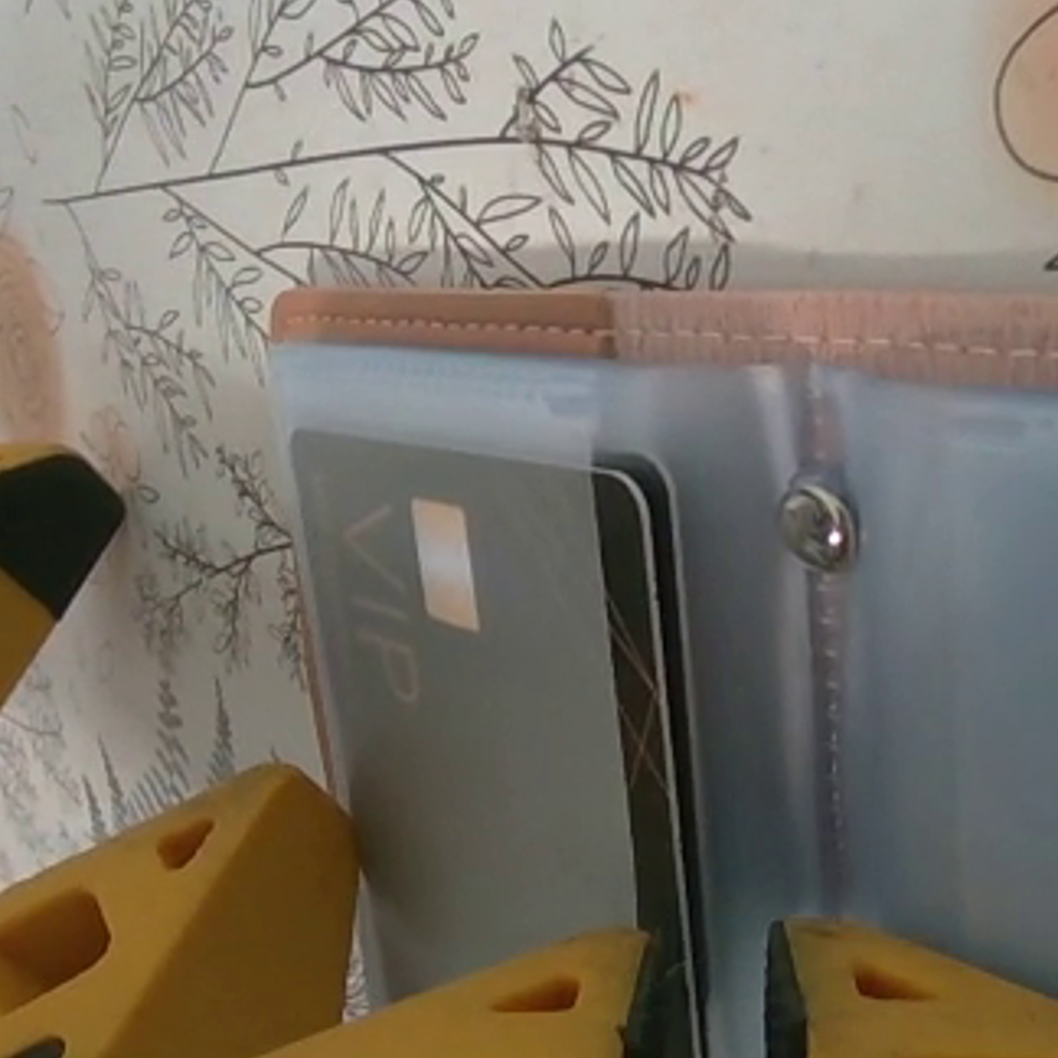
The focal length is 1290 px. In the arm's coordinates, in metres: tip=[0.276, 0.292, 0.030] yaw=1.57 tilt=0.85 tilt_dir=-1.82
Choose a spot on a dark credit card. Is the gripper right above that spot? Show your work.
Dark credit card: at (648, 723)
Spot straight below the gripper: (860, 906)
Gap right in the image ≈ -0.010 m
Gap up in the image ≈ 0.017 m
Image right, in the arm's axes = (cos(yaw), sin(yaw)) = (cos(1.57), sin(1.57)) = (0.001, 1.000)
Image up, in the arm's axes = (-sin(yaw), cos(yaw)) = (-1.000, 0.001)
Move = gap right · image right + gap up · image up = -0.010 · (0.001, 1.000) + 0.017 · (-1.000, 0.001) = (-0.017, -0.010) m
New position = tip + move = (0.276, 0.292) + (-0.017, -0.010) = (0.259, 0.282) m
Length of the move = √((-0.017)² + (-0.010)²) = 0.01972 m
Lined up (within 0.02 m)? 0.01972 < 0.02, so yes
